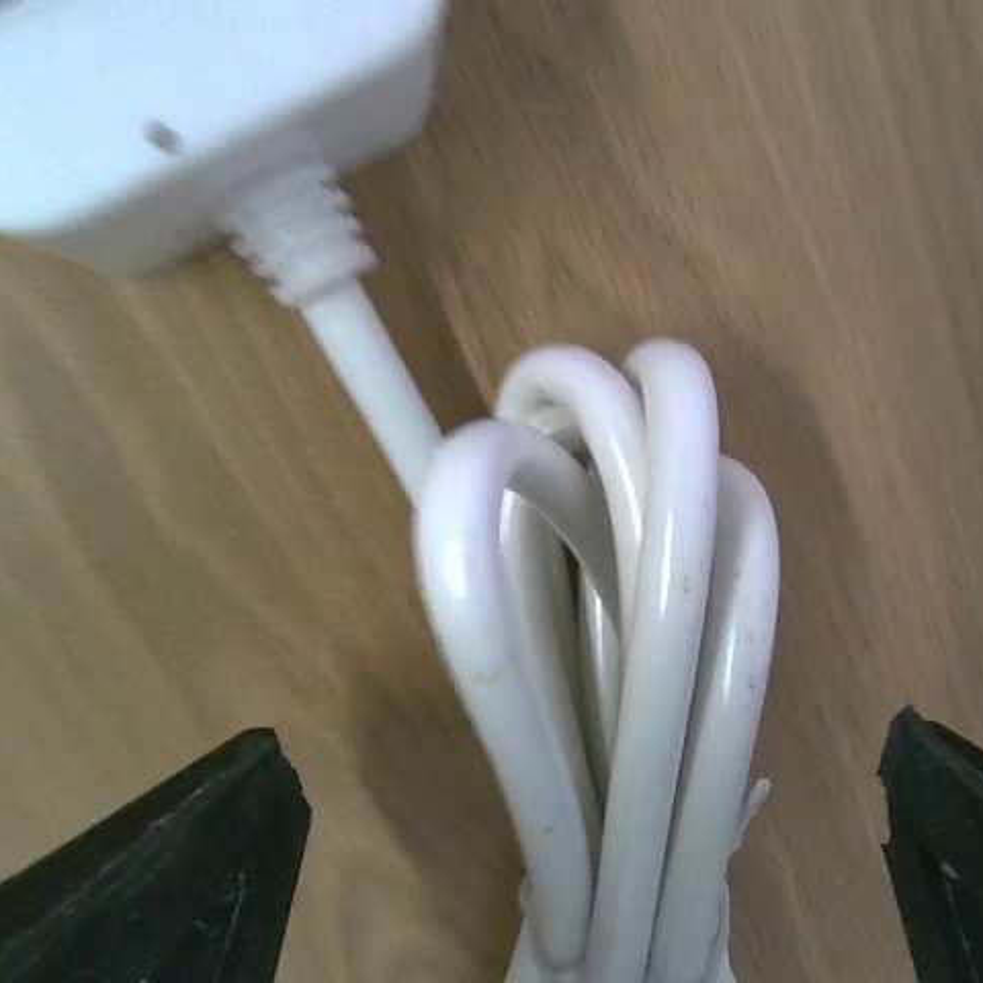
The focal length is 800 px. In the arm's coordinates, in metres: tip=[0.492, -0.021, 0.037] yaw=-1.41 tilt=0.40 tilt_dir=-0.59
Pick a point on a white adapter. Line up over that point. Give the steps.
White adapter: at (97, 121)
Going straight down, the gripper lands at: (593, 770)
Offset right in the picture: about -0.044 m
Offset up in the picture: about 0.068 m
Picture right, in the arm's axes = (cos(yaw), sin(yaw)) = (cos(-1.41), sin(-1.41)) = (0.160, -0.987)
Picture up, in the arm's axes = (-sin(yaw), cos(yaw)) = (0.987, 0.160)
Move = offset right * picture right + offset up * picture up = -0.044 * (0.160, -0.987) + 0.068 * (0.987, 0.160) = (0.060, 0.054) m
Goal = tip + move = (0.492, -0.021) + (0.060, 0.054) = (0.552, 0.033) m
Distance to move = sqrt(0.060^2 + 0.054^2) = 0.081 m
Lined up before the move (within 0.02 m)? 0.081 >= 0.02, so no
